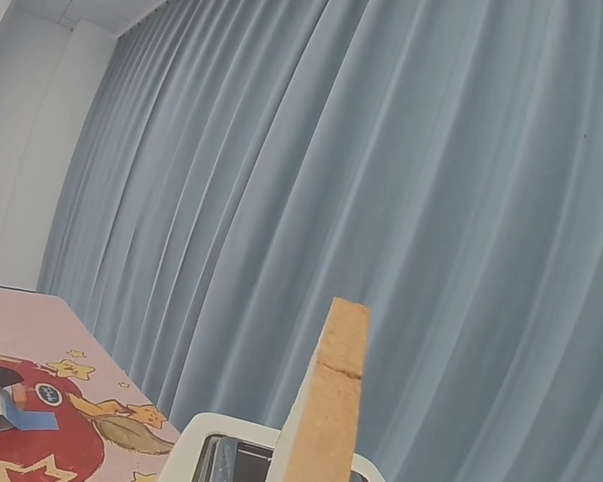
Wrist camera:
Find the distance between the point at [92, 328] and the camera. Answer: 197.0 cm
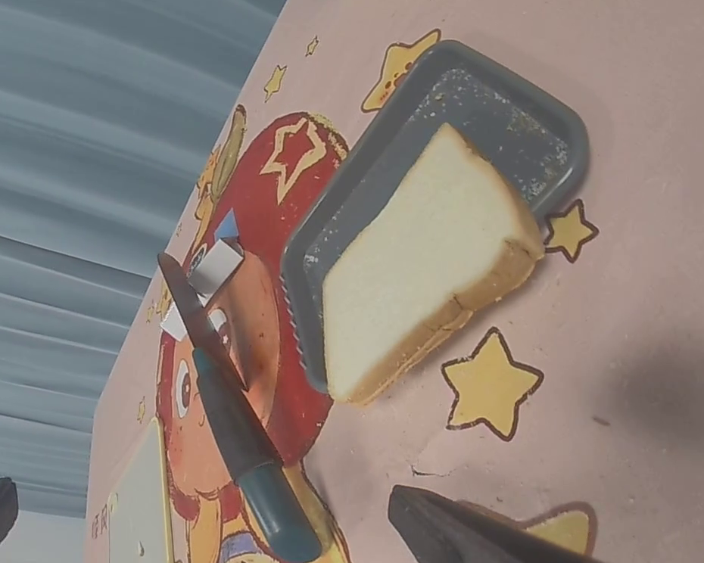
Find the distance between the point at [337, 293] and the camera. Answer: 18.1 cm
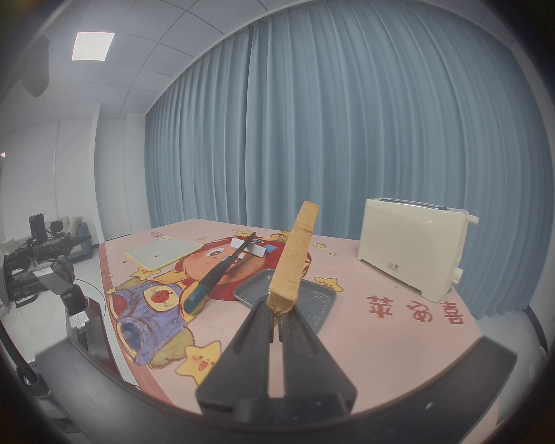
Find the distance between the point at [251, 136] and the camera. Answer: 112.9 cm
